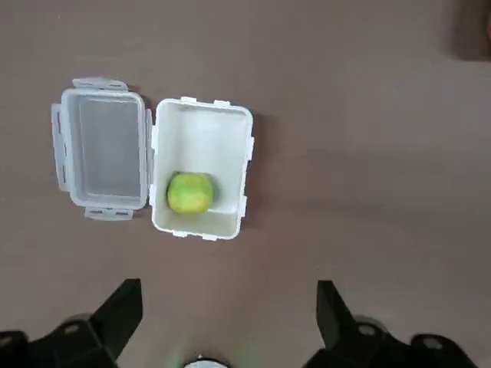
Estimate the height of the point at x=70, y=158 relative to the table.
Approx. 20 millimeters.
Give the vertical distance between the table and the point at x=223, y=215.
Approx. 23 millimeters.
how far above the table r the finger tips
Approx. 432 millimeters.
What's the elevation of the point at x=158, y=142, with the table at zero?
Approx. 98 millimeters.
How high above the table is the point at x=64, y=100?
Approx. 26 millimeters.
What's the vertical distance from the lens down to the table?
Approx. 571 millimeters.
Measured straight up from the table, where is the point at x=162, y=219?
Approx. 86 millimeters.
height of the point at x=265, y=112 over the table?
Approx. 0 millimeters.
